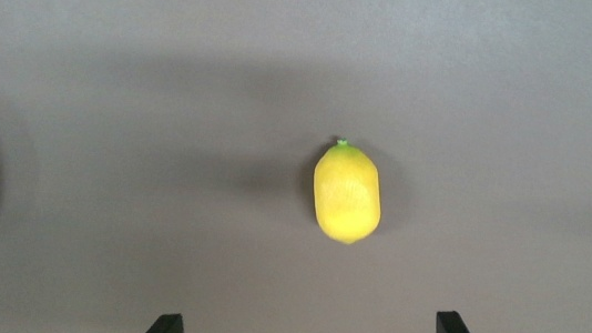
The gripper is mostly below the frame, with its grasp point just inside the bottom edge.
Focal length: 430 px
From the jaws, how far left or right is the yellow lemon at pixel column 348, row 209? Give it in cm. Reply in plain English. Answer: 2.0 cm right to line up with the yellow lemon at pixel column 348, row 209.
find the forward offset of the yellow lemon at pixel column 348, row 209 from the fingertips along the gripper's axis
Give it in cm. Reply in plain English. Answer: 18.5 cm along the approach axis.
